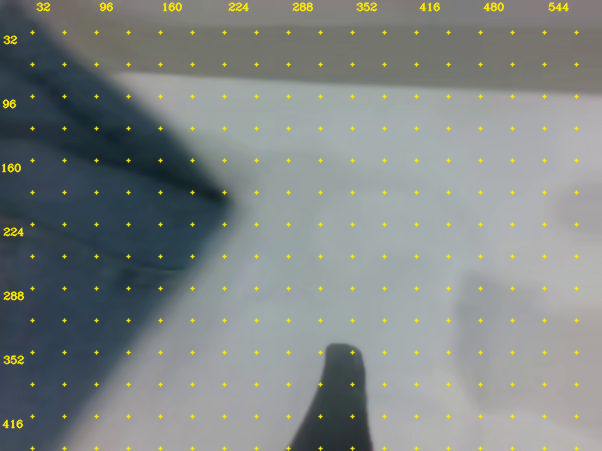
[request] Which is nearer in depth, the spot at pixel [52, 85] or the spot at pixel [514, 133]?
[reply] The spot at pixel [514, 133].
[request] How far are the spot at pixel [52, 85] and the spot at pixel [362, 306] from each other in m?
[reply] Approx. 0.275 m.
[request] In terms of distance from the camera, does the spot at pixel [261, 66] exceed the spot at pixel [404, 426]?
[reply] Yes.
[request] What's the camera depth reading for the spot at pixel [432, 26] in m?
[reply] Approx. 0.340 m.
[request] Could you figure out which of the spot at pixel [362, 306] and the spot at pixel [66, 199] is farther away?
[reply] The spot at pixel [66, 199].
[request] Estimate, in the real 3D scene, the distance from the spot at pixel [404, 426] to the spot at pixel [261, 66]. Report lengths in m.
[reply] Approx. 0.235 m.
